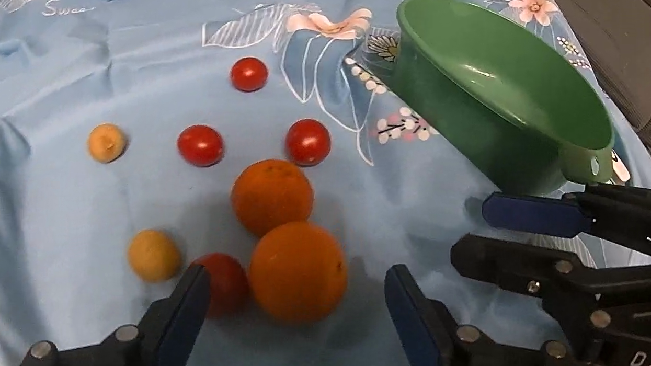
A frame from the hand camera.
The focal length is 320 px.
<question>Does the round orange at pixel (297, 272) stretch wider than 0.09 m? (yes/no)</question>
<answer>no</answer>
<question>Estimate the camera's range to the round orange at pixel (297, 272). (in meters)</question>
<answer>Roughly 0.123 m from the viewpoint.</answer>
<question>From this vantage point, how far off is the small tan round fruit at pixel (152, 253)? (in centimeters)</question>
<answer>Close to 13.9 cm.</answer>
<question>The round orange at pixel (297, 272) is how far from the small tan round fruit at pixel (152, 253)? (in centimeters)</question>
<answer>Close to 7.2 cm.</answer>
